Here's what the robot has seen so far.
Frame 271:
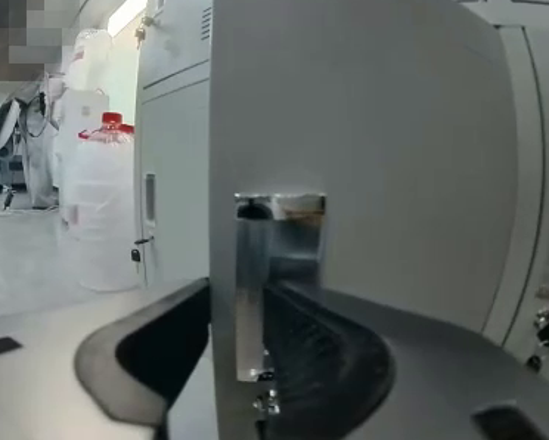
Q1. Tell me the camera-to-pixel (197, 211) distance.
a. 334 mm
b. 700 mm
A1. a. 334 mm

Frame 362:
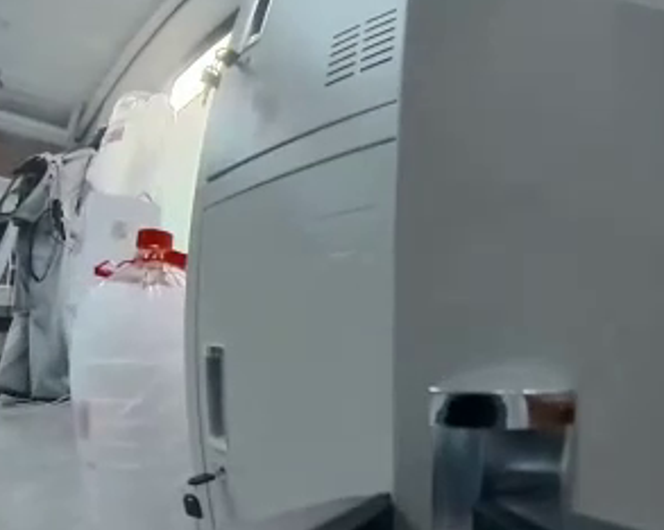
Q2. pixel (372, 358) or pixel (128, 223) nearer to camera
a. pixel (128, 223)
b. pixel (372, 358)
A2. b. pixel (372, 358)

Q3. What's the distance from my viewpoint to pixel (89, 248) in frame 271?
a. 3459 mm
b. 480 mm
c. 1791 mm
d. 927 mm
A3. b. 480 mm

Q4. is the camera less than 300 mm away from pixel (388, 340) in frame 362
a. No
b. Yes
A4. b. Yes

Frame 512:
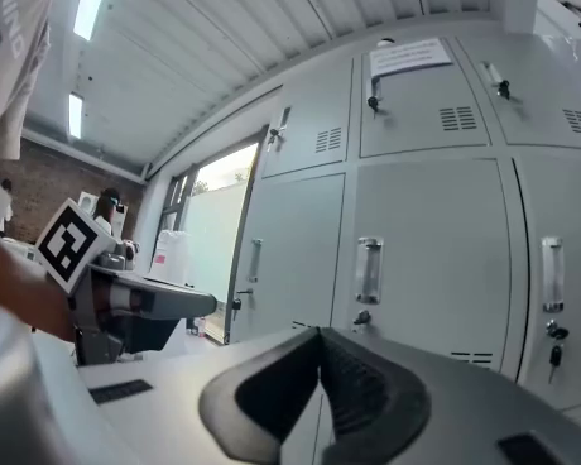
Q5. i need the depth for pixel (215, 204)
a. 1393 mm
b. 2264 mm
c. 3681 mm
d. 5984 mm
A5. b. 2264 mm

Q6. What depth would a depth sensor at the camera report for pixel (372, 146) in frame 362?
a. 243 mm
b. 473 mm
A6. a. 243 mm

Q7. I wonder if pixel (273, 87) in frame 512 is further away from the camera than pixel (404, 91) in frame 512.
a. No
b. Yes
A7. b. Yes

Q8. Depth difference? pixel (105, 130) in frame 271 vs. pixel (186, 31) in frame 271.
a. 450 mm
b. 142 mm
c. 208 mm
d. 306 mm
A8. c. 208 mm

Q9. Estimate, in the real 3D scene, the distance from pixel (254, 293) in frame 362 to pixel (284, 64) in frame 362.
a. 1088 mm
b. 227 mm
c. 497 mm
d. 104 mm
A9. b. 227 mm

